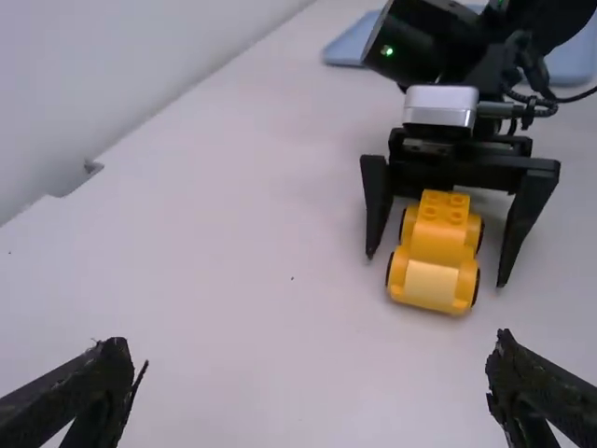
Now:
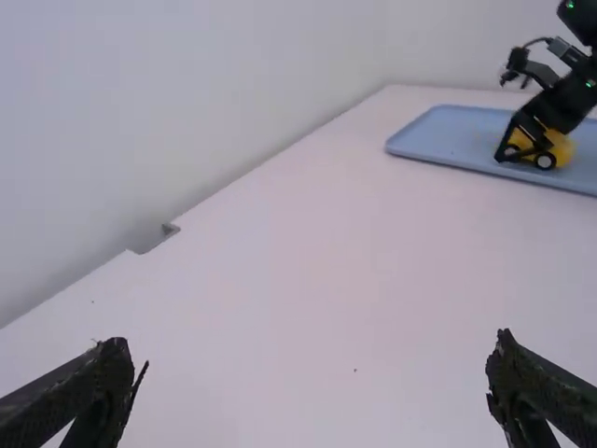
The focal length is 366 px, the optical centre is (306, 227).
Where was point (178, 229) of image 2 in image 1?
[101, 166]
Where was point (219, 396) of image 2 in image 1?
[153, 324]
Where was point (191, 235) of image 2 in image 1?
[115, 172]
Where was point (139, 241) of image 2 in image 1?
[58, 182]
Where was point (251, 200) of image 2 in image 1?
[179, 127]
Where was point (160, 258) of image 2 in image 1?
[83, 198]
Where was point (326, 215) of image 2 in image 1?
[260, 133]
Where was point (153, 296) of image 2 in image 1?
[77, 237]
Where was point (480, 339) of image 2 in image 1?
hidden
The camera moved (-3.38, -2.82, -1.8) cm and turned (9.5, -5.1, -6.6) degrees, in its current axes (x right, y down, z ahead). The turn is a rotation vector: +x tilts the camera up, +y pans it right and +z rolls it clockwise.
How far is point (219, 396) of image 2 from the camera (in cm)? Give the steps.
In image 1: (153, 324)
Lens distortion: small
Without the rotation = (153, 324) rotated by (-9.5, 5.1, 6.6) degrees = (169, 370)
Parallax in x = 169 − 219 = -50 px
Pixels from centre = 169 − 306 = -137 px
Depth = (focal length × move right − pixels from centre × move ahead) ÷ parallax = (366 × (-3.38) − (-137) × (-1.8)) ÷ (-50) = (-1237.08 − 246.6) ÷ (-50) = -1483.68 ÷ (-50) = 29.7 cm
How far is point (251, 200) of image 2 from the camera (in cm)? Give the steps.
In image 1: (179, 127)
Lens distortion: small
Without the rotation = (179, 127) rotated by (-9.5, 5.1, 6.6) degrees = (226, 180)
Parallax in x = 226 − 251 = -25 px
Pixels from centre = 226 − 306 = -80 px
Depth = (focal length × move right − pixels from centre × move ahead) ÷ parallax = (366 × (-3.38) − (-80) × (-1.8)) ÷ (-25) = (-1237.08 − 144) ÷ (-25) = -1381.08 ÷ (-25) = 55.2 cm
